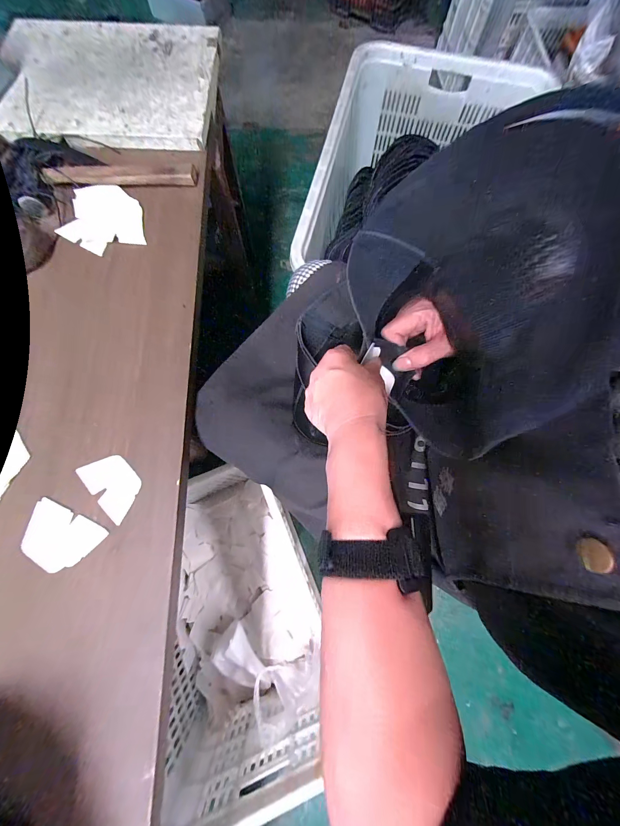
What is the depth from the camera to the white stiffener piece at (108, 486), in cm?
35.3
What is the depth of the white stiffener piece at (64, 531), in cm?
33.6
